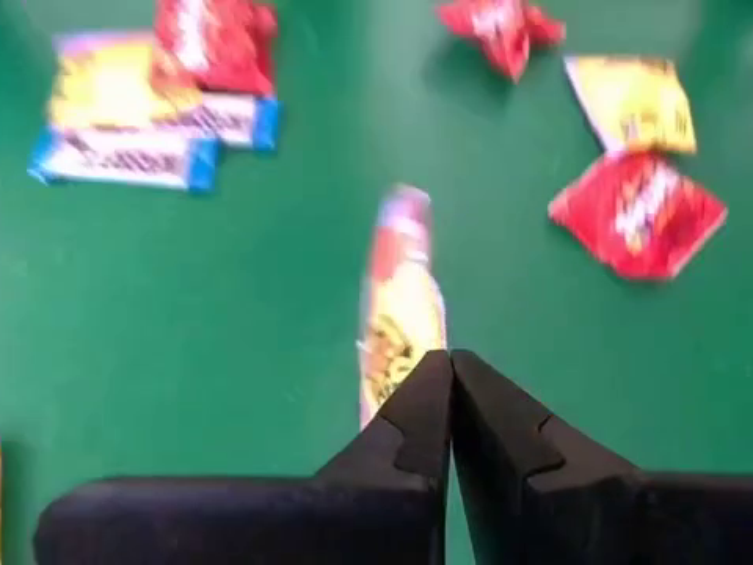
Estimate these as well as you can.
I need the width of the red packet at 639,212. I need it in metres.

Roughly 0.073 m.

Distance from the red packet at 639,212 to the yellow packet at 628,88, in metres?

Roughly 0.087 m in a straight line.

